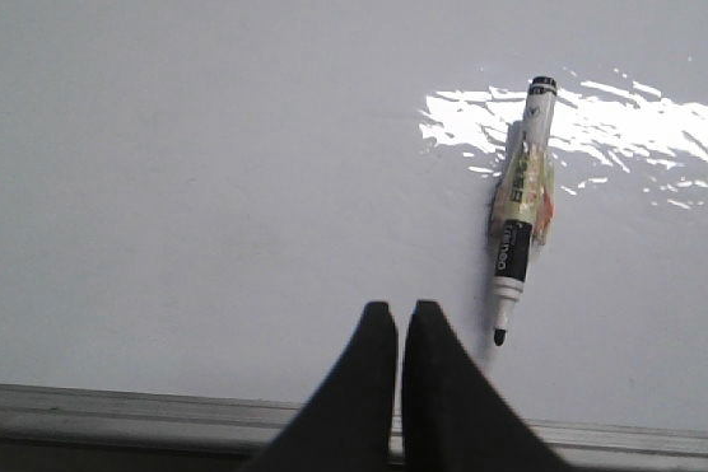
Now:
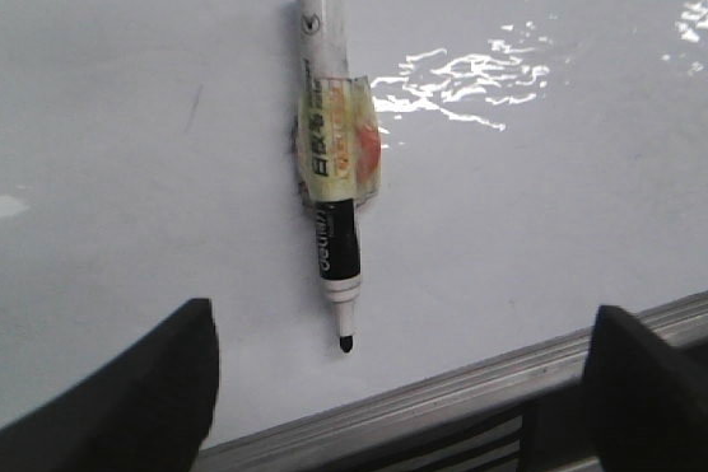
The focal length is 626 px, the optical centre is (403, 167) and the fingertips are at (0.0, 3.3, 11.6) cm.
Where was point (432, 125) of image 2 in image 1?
[591, 219]
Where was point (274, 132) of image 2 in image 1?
[481, 189]
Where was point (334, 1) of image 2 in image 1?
[549, 104]
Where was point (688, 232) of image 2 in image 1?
out of view
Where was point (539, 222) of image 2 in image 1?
[662, 318]
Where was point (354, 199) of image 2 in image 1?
[532, 228]
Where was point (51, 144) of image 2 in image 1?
[344, 155]
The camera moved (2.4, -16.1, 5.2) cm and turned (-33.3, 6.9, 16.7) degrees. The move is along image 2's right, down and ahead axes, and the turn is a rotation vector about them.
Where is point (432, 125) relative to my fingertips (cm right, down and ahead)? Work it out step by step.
Match in image 1: (591, 219)
Lens distortion: small
Corrected for the turn = (591, 219) rotated by (33.3, -6.9, -16.7) degrees = (482, -220)
Shift in y = -220 − 125 = -345 px
Pixels from centre = -220 − 167 = -387 px
Depth = (focal length × move down − pixels from centre × move ahead) / shift = (626 × (-16.1) − (-387) × 5.2) / (-345) = (-10078.6 − (-2012.4)) / (-345) = -8066.2 / (-345) = 23.4 cm
Right of the camera = (x − centre x) × depth / focal length = (432 − 403) × 23.4 / 626 = 1.1 cm
Down from the camera = (y − centre y) × depth / focal length = (125 − 167) × 23.4 / 626 = -1.6 cm
From the fingertips = (right, down, depth) − fingertips = (1.1, -1.6, 23.4) − (0.0, 3.3, 11.6) = (1.1, -4.9, 11.8) cm
If I closed now, would that point be between the fingertips? no
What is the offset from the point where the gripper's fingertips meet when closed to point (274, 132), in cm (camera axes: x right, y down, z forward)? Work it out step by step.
Match in image 1: (481, 189)
Lens distortion: small
Corrected for the turn = (481, 189) rotated by (33.3, -6.9, -16.7) degrees = (354, -224)
Shift in y = -224 − 132 = -356 px
Pixels from centre = -224 − 167 = -391 px
Depth = (focal length × move down − pixels from centre × move ahead) / shift = (626 × (-16.1) − (-391) × 5.2) / (-356) = (-10078.6 − (-2033.2)) / (-356) = -8045.4 / (-356) = 22.6 cm
Right of the camera = (x − centre x) × depth / focal length = (274 − 403) × 22.6 / 626 = -4.7 cm
Down from the camera = (y − centre y) × depth / focal length = (132 − 167) × 22.6 / 626 = -1.3 cm
From the fingertips = (right, down, depth) − fingertips = (-4.7, -1.3, 22.6) − (0.0, 3.3, 11.6) = (-4.7, -4.6, 11.0) cm
If I closed now, would that point be between the fingertips? no
